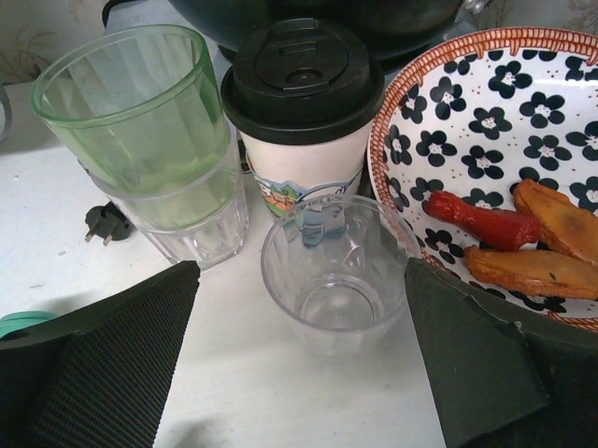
<question>I want to know how far point (50, 157) is from the camera. Reply in plain English.</question>
<answer>About 34.0 cm.</answer>
<question>What's the camera-distance offset of point (37, 255) beyond point (445, 401)? Reply in plain English.</question>
<answer>Roughly 16.6 cm farther from the camera.</answer>
<question>the depth at point (579, 363)? Reply in plain English.</question>
<answer>Its depth is about 5.6 cm.</answer>
<question>Say the depth of point (93, 354). Reply in plain English.</question>
<answer>7.8 cm from the camera.</answer>
<question>Give the depth of point (346, 179) relative to the camera. Reply in plain English.</question>
<answer>About 21.9 cm from the camera.</answer>
<question>Depth of point (500, 205) from the viewer? Reply in plain English.</question>
<answer>Maybe 23.0 cm.</answer>
